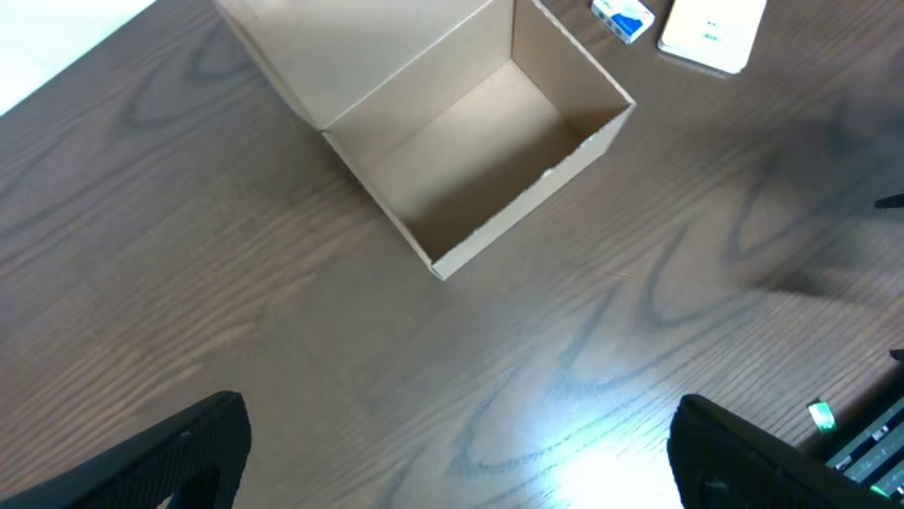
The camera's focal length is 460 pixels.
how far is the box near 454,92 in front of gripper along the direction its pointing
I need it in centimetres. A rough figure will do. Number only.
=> 38
